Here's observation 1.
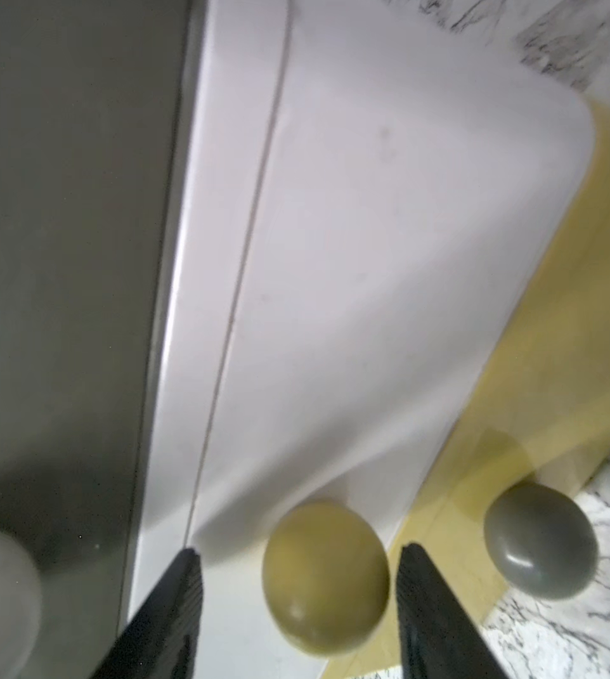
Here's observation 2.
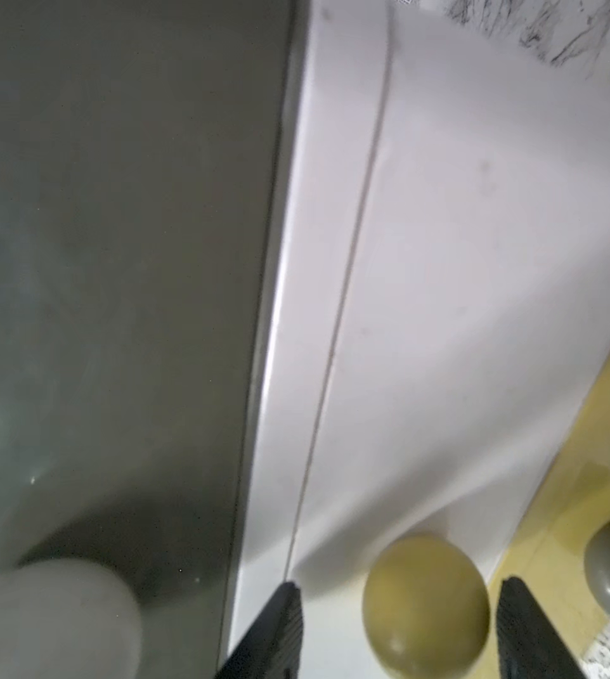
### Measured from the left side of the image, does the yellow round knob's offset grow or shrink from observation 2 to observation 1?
shrink

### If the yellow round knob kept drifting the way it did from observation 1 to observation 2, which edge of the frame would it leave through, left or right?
right

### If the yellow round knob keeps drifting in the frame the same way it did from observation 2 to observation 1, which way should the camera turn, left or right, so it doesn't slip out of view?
left

